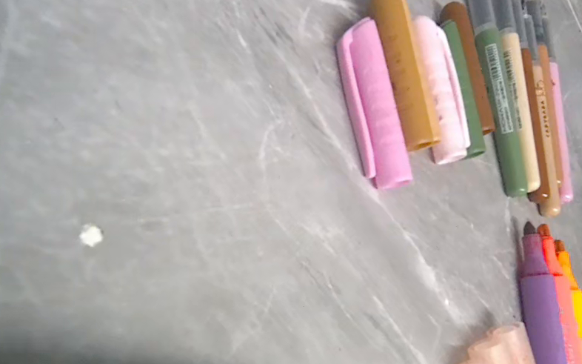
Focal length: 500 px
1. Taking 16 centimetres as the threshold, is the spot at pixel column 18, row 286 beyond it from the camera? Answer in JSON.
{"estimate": false}
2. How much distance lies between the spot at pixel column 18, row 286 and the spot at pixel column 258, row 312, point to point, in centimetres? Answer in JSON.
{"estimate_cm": 5.9}
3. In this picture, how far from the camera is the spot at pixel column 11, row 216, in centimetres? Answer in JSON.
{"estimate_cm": 10.6}
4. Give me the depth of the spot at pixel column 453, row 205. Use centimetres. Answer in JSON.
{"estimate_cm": 21.6}
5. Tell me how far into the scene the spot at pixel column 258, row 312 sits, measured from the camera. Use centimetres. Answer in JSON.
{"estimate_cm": 13.7}
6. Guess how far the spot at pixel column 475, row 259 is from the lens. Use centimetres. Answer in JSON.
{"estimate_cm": 21.6}
